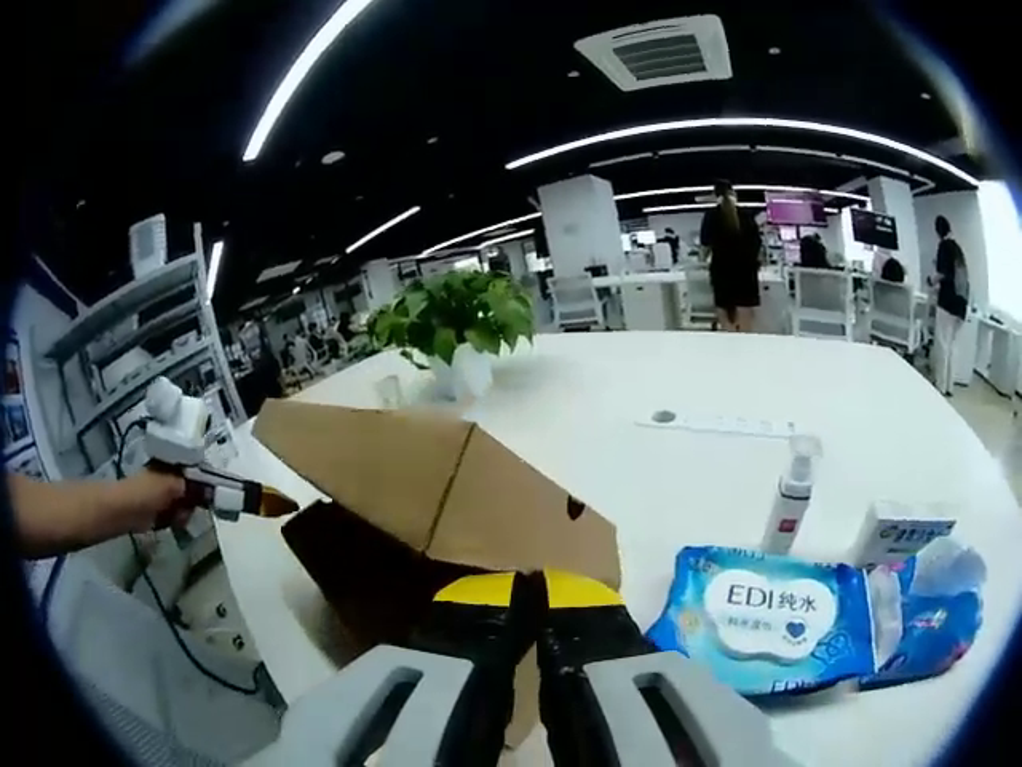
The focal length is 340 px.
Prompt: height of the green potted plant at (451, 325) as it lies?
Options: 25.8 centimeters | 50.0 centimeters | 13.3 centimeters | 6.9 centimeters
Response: 25.8 centimeters

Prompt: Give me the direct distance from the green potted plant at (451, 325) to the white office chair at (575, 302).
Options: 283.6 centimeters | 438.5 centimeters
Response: 283.6 centimeters

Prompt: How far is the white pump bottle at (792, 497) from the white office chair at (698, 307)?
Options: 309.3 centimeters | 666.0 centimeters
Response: 309.3 centimeters

